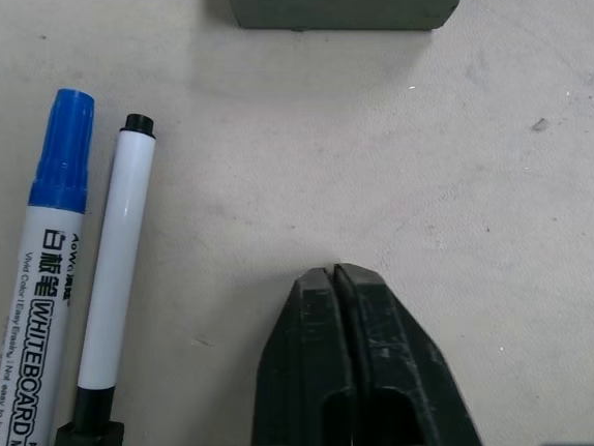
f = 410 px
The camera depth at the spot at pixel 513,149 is 0.11 m.
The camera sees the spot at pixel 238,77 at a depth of 0.11 m.
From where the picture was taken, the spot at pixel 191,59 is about 0.11 m away.
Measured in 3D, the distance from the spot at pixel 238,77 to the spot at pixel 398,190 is 0.05 m.
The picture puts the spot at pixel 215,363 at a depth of 0.10 m.
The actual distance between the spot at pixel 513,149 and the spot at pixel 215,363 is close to 0.09 m.
